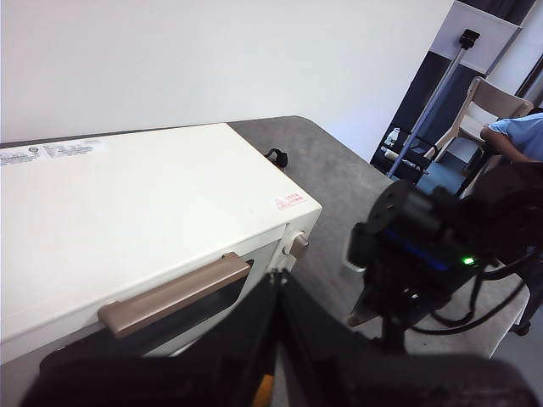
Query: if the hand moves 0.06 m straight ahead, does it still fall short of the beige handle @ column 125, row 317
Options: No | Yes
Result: Yes
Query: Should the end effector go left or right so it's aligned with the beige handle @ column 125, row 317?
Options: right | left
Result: left
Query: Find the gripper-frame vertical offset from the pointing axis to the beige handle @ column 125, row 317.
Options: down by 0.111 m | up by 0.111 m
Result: down by 0.111 m
